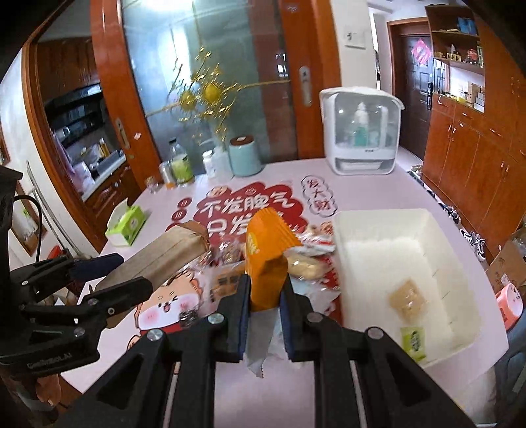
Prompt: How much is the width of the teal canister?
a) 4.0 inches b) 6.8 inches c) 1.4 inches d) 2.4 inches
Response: a

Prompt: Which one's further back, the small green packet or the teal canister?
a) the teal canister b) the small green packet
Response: a

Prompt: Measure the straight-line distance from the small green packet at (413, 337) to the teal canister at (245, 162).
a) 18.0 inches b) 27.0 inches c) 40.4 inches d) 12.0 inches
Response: b

